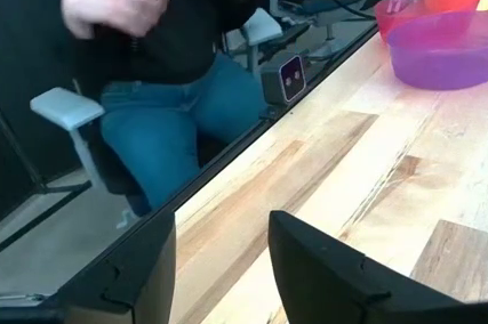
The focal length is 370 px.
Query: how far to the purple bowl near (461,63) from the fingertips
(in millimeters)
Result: About 372 millimetres.
